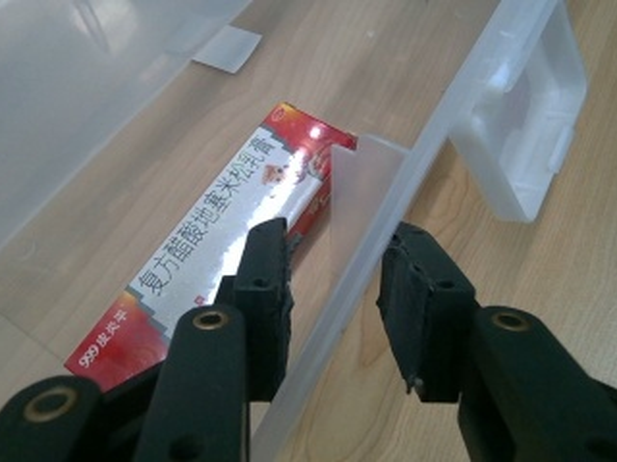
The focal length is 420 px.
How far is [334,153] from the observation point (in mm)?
174

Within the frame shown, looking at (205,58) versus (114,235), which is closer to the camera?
(114,235)

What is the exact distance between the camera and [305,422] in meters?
0.157

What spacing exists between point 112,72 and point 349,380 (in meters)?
0.217

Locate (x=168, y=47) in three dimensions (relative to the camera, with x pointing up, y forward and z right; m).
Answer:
(0.112, 0.249, -0.085)

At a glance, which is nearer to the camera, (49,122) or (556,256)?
(556,256)

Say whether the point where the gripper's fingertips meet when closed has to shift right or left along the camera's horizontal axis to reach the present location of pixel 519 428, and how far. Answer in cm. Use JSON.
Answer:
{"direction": "right", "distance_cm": 2.0}

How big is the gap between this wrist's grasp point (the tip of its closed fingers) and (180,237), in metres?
0.073

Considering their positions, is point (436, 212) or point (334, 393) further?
point (436, 212)

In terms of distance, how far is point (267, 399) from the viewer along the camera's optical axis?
0.259 feet

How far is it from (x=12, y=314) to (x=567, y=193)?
259 mm

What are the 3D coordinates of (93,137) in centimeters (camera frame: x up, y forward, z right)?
(5.1, 22.1, -11.7)

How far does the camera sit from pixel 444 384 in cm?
7.7

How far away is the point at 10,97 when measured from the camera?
235 mm

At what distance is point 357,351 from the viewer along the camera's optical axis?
168 millimetres

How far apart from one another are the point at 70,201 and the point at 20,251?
0.033 m

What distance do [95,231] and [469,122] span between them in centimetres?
17.4

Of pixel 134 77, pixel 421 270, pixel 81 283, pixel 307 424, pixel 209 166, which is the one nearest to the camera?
pixel 421 270

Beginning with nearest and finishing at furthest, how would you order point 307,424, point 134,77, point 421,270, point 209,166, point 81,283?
1. point 421,270
2. point 307,424
3. point 81,283
4. point 209,166
5. point 134,77

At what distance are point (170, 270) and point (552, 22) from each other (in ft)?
0.507

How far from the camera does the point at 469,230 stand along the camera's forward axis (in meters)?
0.191

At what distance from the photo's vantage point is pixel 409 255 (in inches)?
3.36

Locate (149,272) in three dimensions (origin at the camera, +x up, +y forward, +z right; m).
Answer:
(-0.016, 0.154, -0.060)

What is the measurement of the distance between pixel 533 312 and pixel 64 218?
21.7 centimetres

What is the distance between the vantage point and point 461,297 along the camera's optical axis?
72 millimetres

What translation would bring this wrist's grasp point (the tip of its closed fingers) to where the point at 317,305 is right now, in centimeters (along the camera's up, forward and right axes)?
(-2.5, 6.2, -0.3)

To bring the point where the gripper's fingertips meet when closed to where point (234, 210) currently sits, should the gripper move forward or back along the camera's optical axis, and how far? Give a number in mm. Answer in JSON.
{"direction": "forward", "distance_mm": 52}
